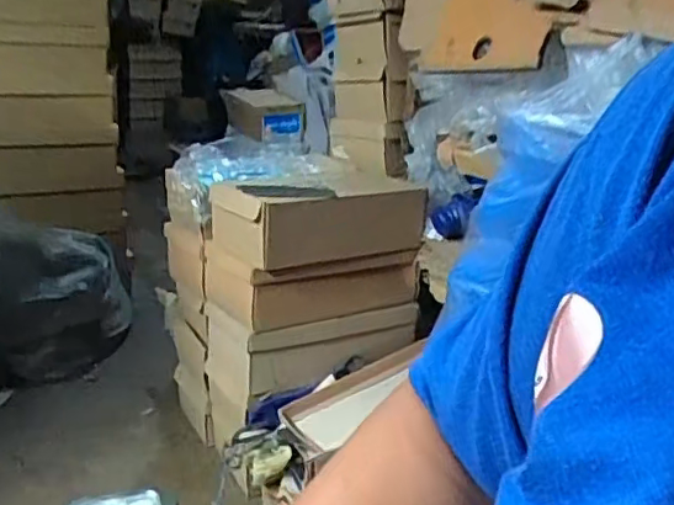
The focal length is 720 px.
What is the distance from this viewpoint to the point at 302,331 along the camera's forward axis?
44.23 inches

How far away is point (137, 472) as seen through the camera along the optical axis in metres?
1.275

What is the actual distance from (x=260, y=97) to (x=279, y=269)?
1.432 meters

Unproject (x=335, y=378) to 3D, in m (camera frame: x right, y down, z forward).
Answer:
(-0.002, 0.203, 1.165)

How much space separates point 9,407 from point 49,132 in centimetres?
75.2

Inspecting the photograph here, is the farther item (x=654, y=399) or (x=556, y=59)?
(x=556, y=59)

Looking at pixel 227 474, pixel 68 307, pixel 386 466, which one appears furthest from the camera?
pixel 68 307

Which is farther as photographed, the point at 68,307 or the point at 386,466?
the point at 68,307

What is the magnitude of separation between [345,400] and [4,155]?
1043mm

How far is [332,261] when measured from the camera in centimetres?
111.9

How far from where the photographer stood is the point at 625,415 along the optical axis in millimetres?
174

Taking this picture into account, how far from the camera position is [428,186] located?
3.966 feet

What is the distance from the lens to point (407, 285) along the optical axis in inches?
48.02

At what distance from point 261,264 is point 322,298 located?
0.135 meters

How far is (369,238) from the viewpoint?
115.4 cm

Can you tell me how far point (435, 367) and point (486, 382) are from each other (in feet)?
0.183

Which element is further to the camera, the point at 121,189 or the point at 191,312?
the point at 121,189

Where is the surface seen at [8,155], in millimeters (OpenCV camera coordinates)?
(-768, -226, 1643)

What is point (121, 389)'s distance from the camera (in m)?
1.500

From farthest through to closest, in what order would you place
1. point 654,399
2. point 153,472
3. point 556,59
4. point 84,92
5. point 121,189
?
point 121,189 → point 84,92 → point 153,472 → point 556,59 → point 654,399

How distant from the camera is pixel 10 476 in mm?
1171

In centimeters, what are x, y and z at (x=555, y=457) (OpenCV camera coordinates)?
(5.2, 4.9, 17.7)

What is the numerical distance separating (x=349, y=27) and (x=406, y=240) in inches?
16.06
